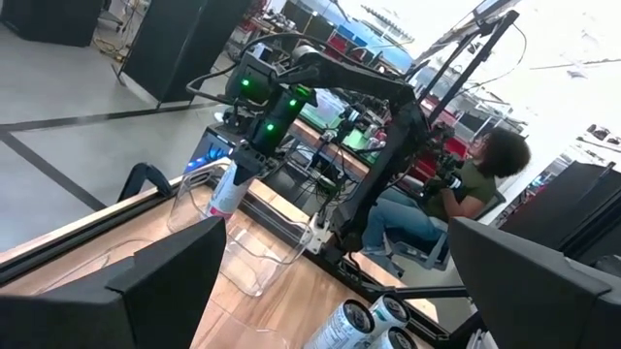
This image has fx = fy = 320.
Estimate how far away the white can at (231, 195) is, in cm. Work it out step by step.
Real size: about 5.5 cm
Edges: (216, 186), (240, 201)
Size in pixels = sqrt((240 - 216)^2 + (201 - 186)^2) = 28 px
Distance from the camera = focal length * real size / size in pixels = 320 * 5.5 / 28 = 62.9 cm
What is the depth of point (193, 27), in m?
2.604
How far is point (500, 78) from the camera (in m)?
3.940
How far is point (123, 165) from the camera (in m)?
1.967
